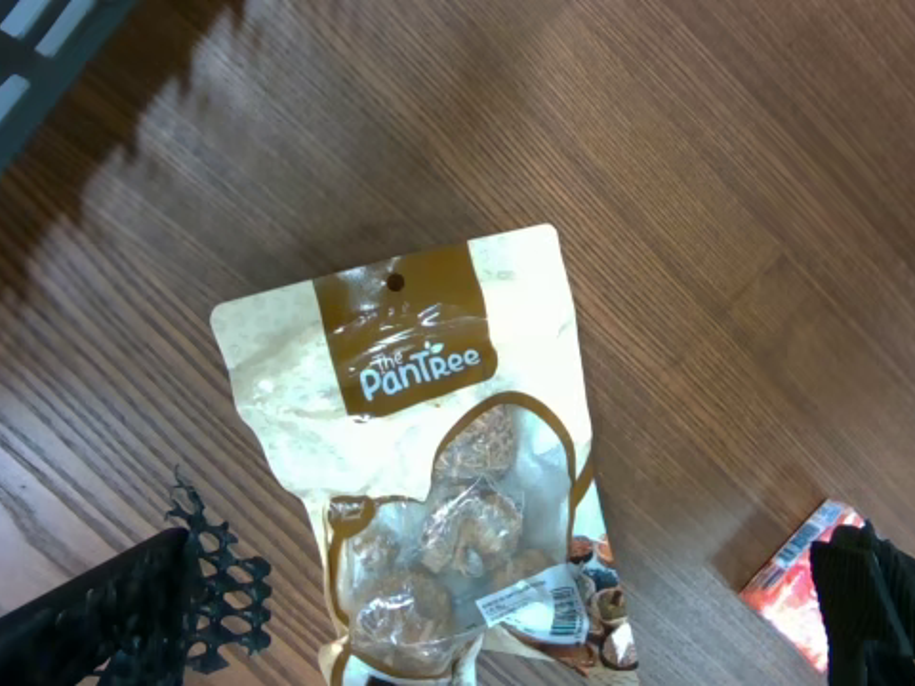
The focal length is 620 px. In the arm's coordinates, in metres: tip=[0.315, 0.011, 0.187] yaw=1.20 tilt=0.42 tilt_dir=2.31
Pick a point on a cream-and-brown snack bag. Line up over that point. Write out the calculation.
Cream-and-brown snack bag: pixel (408, 439)
Going straight down, the gripper lands at: (431, 390)
Error right in the image ≈ -0.010 m
Error up in the image ≈ -0.022 m
Image right, in the arm's axes = (cos(yaw), sin(yaw)) = (cos(1.20), sin(1.20)) = (0.362, 0.932)
Image up, in the arm's axes = (-sin(yaw), cos(yaw)) = (-0.932, 0.362)
Move = error right × image right + error up × image up = -0.010 × (0.362, 0.932) + (-0.022) × (-0.932, 0.362) = (0.017, -0.017) m
Goal = tip + move = (0.315, 0.011) + (0.017, -0.017) = (0.332, -0.006) m
Length of the move = √(0.017² + (-0.017)²) = 0.024 m
Already lined up (within 0.02 m)? 0.024 ≥ 0.02, so no
